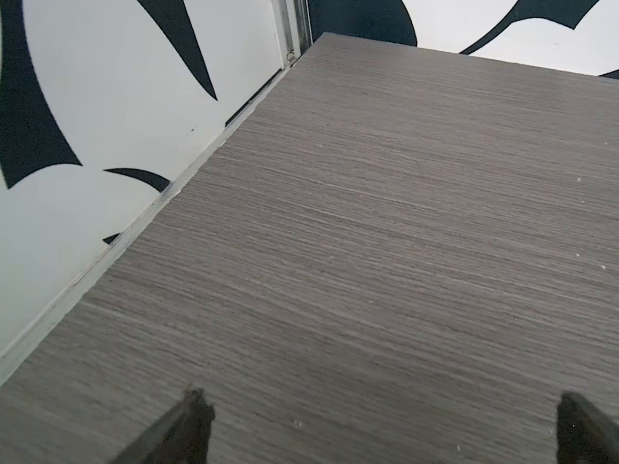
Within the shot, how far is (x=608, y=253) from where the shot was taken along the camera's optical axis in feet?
0.64

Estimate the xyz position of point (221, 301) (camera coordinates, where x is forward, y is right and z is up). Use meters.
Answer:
(0.219, -0.047, -0.036)

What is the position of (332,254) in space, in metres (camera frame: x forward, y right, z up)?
(0.228, 0.017, -0.013)

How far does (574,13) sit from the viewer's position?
0.31m

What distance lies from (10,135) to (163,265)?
0.381ft

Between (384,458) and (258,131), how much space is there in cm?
25.0

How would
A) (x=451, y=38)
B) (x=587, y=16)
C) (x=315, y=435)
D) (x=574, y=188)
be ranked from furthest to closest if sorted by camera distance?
(x=451, y=38)
(x=587, y=16)
(x=574, y=188)
(x=315, y=435)

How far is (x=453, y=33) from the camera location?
0.38 m

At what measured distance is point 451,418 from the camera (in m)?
0.16

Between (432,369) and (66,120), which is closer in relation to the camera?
(432,369)

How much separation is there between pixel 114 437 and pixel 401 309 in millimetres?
143

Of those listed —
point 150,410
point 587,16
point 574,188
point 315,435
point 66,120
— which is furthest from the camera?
point 587,16

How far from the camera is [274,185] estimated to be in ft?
0.90

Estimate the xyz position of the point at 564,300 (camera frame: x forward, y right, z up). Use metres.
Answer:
(0.181, 0.144, -0.037)

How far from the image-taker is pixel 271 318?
0.680 feet

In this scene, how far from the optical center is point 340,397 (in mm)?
175

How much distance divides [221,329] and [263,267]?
4.0 centimetres

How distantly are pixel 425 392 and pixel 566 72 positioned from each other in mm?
350

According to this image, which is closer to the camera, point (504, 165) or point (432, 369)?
point (432, 369)

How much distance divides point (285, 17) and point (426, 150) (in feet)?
0.89

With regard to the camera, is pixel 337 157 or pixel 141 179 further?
pixel 141 179

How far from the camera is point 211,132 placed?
1.310 ft

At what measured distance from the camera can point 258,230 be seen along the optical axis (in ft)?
0.82
